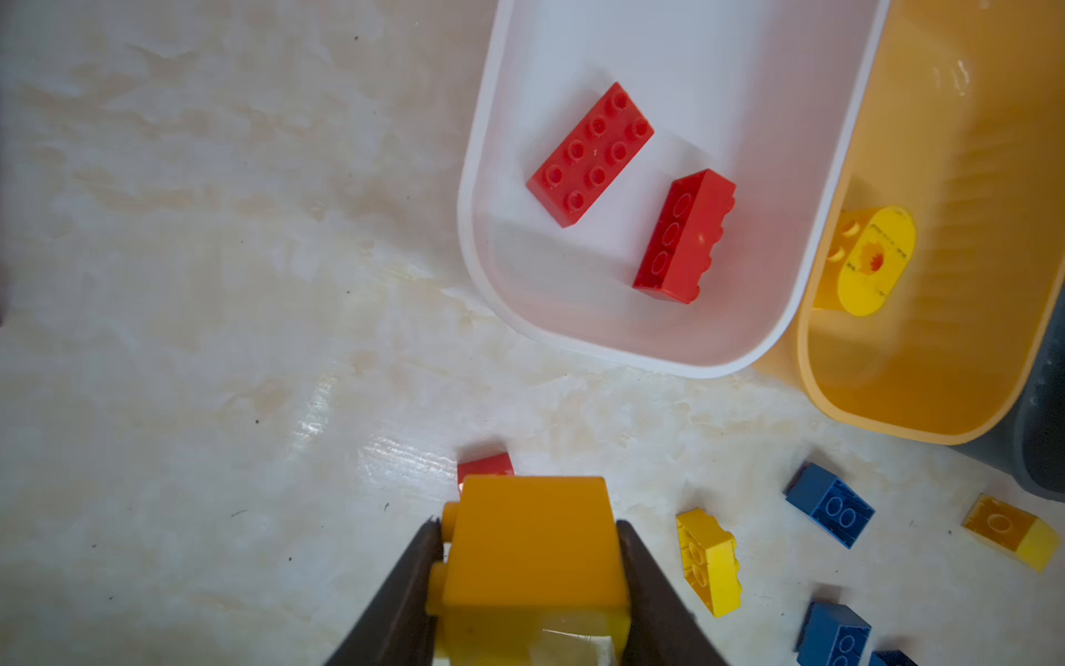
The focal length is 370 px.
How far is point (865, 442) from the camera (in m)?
0.283
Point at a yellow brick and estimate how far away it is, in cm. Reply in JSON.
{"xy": [708, 544], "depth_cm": 23.1}
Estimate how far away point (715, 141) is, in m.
0.224
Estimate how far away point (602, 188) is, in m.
0.195
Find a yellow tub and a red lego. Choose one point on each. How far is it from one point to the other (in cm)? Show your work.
Yellow tub: at (918, 371), depth ≈ 24.9 cm
Red lego: at (604, 142), depth ≈ 19.4 cm
Gap in the image plane ≈ 25.2 cm
Depth gap = 24.9 − 19.4 = 5.5 cm
Total distance = √(gap in the image plane² + depth gap²) = √(25.2² + 5.5²) = 25.8 cm
